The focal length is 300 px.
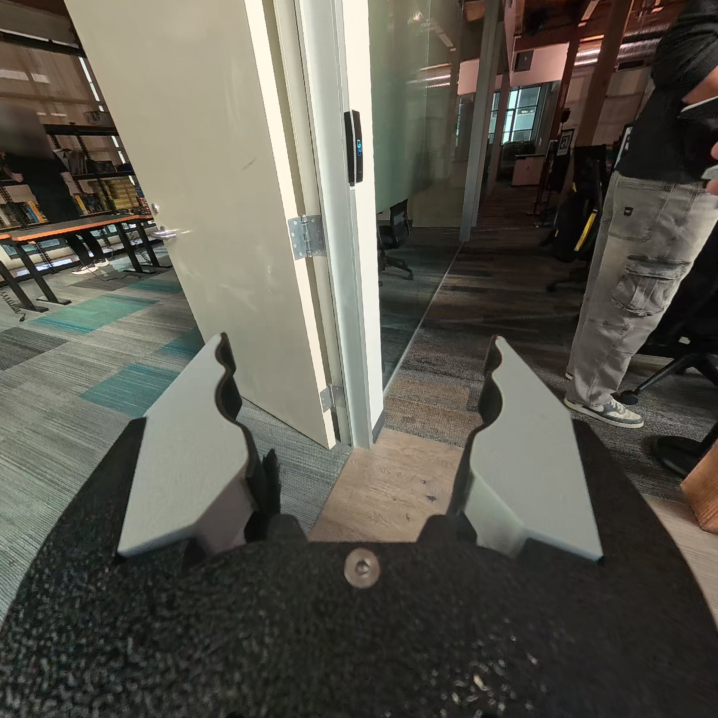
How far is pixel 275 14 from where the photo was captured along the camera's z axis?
2.145ft

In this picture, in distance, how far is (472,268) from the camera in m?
3.307

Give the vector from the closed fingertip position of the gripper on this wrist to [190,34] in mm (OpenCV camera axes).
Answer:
(-413, -778, 585)

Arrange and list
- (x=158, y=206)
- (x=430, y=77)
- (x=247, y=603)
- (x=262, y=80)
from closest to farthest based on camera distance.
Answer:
(x=247, y=603) < (x=262, y=80) < (x=158, y=206) < (x=430, y=77)

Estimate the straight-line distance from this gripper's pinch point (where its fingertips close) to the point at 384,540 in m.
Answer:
1.098

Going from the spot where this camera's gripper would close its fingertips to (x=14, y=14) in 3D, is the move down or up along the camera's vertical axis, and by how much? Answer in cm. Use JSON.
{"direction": "up", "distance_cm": 468.8}

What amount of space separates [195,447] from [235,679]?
1.87 inches

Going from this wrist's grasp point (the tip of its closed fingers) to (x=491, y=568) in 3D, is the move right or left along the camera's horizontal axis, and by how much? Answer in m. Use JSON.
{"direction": "right", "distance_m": 0.022}

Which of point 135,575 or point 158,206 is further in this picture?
point 158,206

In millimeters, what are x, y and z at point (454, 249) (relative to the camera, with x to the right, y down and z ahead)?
(1244, -1424, 3921)

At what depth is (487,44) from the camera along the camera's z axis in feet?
10.400

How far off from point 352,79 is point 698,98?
934 millimetres

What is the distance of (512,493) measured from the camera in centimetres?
6.5

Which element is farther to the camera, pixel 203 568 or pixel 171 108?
pixel 171 108

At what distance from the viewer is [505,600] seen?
4.6 centimetres

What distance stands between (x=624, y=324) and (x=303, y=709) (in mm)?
1594

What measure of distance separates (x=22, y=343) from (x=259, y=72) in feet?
10.728

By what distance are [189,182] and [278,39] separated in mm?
555

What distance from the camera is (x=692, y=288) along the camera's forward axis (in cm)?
118.8

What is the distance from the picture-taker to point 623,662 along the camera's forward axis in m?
0.043

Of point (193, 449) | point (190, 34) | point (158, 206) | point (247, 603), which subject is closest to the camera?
point (247, 603)

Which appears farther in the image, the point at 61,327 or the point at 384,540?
the point at 61,327

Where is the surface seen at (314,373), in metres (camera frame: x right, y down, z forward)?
(-0.167, 0.056, 1.137)

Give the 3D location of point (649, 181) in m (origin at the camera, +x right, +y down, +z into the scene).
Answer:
(0.965, -0.588, 1.001)

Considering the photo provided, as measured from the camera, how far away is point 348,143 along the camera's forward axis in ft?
2.399

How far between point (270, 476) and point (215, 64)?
134.1cm

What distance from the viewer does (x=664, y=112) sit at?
0.904m
